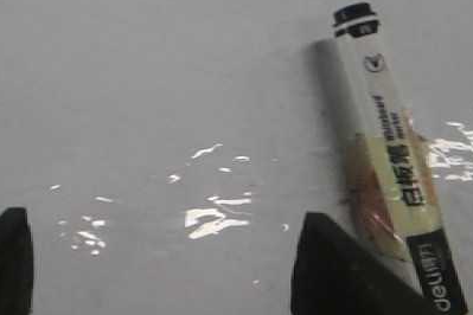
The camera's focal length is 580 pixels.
> Looking at the gripper, is the marker off to its left or its right?
right
> By how much should the gripper move forward to bring its tips level with the marker, in centimeters?
6.5
